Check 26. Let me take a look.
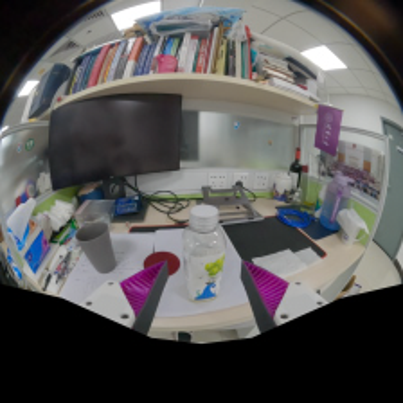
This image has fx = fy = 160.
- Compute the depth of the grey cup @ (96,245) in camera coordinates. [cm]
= 25.0
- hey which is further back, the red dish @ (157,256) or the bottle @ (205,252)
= red dish
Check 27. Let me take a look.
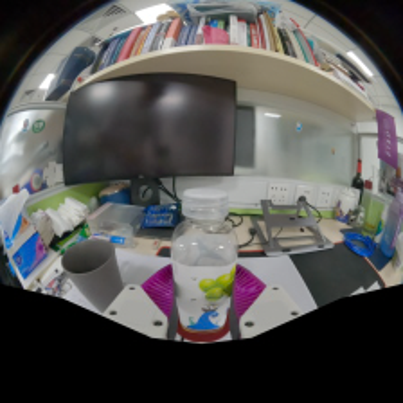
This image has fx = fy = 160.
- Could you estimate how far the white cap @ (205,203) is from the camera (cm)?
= 10.0
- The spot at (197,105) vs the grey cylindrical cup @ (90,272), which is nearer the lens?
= grey cylindrical cup @ (90,272)
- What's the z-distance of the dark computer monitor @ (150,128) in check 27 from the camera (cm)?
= 38.9
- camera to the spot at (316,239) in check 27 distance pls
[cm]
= 36.8
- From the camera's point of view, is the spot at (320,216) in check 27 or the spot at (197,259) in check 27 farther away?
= spot at (320,216) in check 27
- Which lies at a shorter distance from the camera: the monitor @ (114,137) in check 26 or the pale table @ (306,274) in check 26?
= pale table
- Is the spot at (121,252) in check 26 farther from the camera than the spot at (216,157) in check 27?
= No.
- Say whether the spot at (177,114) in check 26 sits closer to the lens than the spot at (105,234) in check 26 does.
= No.
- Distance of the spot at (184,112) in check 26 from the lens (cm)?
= 61.5
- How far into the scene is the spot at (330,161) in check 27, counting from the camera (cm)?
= 48.2
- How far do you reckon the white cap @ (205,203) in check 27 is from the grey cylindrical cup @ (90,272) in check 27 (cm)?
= 14.2
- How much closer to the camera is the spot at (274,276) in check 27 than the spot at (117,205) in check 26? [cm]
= 30.1
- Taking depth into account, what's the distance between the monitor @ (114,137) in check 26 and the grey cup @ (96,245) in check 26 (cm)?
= 40.3
